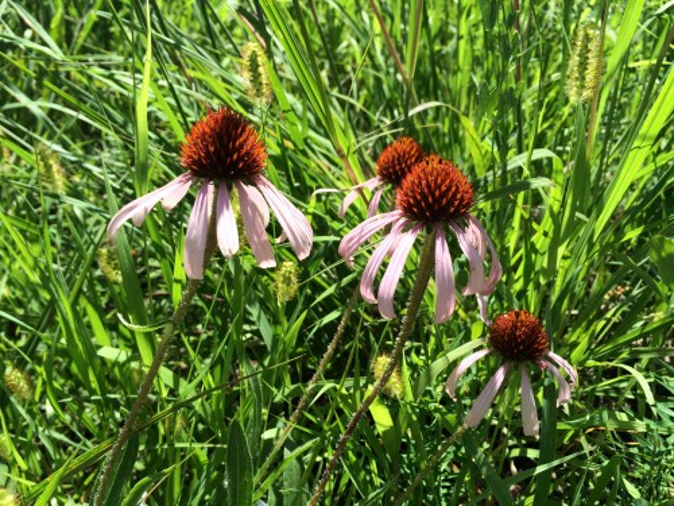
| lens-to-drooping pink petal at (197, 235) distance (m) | 0.463 |
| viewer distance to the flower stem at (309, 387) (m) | 0.544 |
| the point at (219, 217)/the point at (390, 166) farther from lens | point at (390, 166) |
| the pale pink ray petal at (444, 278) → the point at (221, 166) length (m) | 0.089 |
